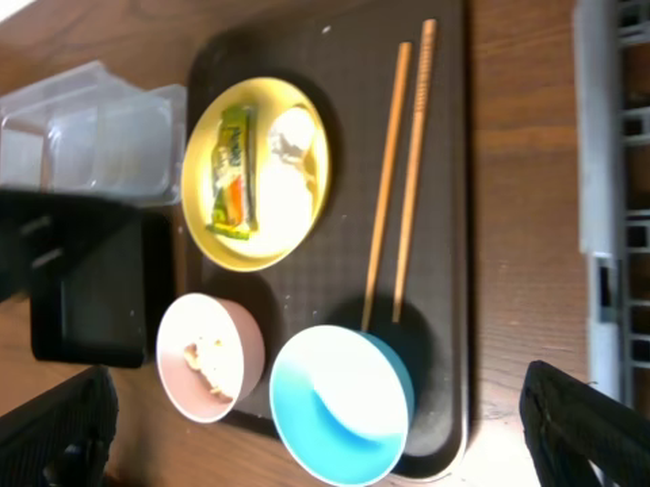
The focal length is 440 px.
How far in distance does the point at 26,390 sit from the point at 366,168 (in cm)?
67.2

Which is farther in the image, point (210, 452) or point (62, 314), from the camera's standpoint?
point (62, 314)

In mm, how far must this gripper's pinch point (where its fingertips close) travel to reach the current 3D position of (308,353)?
275

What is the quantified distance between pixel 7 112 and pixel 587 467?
2.392 feet

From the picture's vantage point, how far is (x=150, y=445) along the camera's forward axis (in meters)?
0.51

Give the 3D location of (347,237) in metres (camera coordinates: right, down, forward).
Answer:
(0.019, -0.005, 0.379)

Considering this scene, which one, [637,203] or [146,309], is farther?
[146,309]

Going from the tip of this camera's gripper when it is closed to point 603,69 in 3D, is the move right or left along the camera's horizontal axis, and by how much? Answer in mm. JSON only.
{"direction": "right", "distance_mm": 132}

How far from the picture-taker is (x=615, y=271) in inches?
8.03

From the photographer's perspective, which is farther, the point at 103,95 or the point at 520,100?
the point at 103,95

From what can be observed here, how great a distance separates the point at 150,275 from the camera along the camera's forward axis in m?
0.48

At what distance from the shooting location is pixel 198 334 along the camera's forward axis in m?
0.45

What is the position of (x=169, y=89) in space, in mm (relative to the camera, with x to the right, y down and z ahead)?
(-179, -178, 499)

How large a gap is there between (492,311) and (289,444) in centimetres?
18.9

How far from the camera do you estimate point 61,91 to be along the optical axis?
1.629 ft

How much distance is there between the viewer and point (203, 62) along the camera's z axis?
0.48 m

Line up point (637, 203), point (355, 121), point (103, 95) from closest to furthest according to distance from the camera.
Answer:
point (637, 203) → point (355, 121) → point (103, 95)

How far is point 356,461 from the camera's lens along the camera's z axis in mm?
342

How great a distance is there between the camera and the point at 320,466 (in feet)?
1.13

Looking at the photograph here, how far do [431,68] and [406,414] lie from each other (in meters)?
0.26

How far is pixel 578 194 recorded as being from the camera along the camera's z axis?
0.29 m

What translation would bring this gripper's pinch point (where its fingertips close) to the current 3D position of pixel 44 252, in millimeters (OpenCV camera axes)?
(-165, -29, 161)

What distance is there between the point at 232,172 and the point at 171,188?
0.338 ft

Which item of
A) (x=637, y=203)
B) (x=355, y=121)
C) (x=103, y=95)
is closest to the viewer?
(x=637, y=203)

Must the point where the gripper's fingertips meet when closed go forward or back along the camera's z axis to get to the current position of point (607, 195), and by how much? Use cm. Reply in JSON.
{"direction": "forward", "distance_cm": 10.6}

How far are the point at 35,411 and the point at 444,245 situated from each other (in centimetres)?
29.8

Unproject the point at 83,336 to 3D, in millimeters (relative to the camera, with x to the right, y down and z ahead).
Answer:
(-335, 129, 595)
